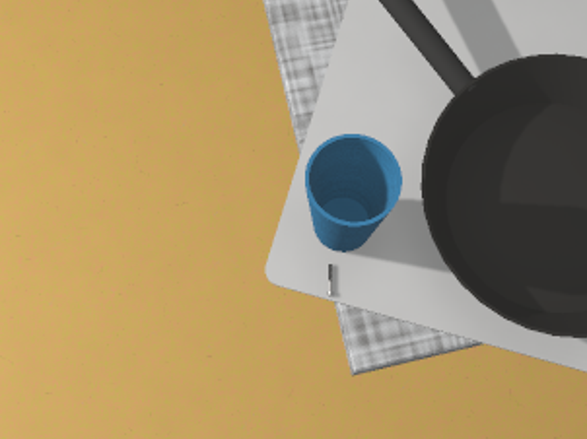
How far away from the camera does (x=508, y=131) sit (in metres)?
0.799

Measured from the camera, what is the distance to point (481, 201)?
0.781m

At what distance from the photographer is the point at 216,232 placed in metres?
1.643

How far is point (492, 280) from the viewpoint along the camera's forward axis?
763 mm

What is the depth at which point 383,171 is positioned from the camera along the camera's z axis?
27.50 inches

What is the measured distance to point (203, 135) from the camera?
5.549 feet

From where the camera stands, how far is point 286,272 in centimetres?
76.6

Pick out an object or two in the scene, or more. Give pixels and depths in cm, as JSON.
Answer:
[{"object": "pan", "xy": [552, 181], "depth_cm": 78.7}, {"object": "cup", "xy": [350, 189], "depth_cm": 76.3}]

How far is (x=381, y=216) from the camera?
661 millimetres
